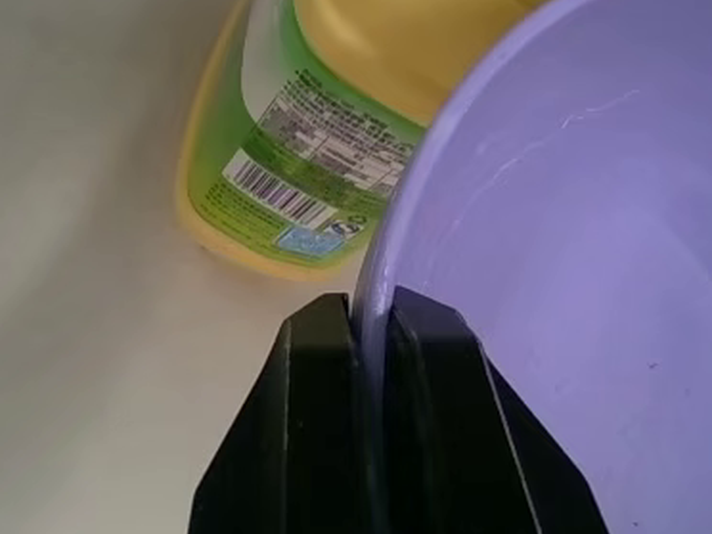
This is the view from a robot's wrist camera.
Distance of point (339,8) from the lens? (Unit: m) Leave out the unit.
0.130
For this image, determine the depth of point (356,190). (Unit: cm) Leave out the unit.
17.3
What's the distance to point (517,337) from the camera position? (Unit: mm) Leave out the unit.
131
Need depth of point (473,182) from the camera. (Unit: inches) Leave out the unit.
4.7
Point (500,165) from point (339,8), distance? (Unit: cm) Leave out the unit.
3.9
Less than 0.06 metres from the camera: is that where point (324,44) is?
No
